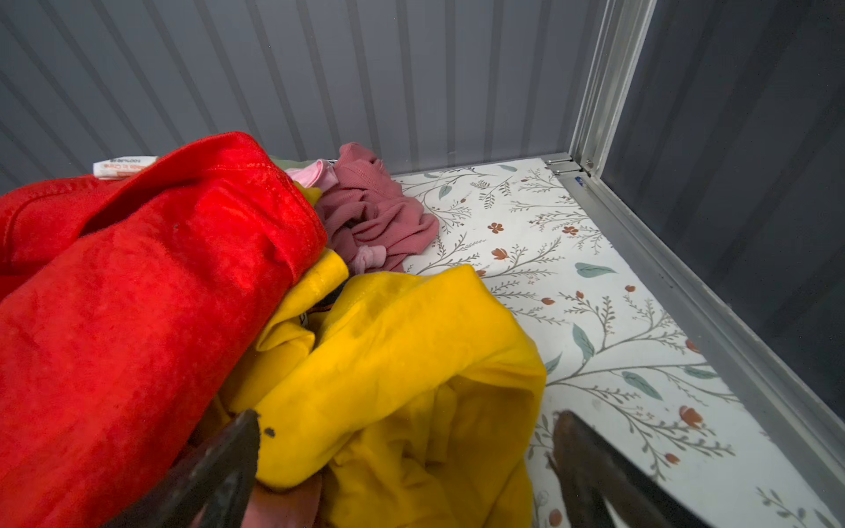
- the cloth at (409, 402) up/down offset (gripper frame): Down 35 mm.
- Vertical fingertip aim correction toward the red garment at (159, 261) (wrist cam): Up.
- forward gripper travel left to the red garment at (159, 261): 50 mm.
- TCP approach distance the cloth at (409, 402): 37 mm.
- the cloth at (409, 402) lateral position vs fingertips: Right 3 mm.
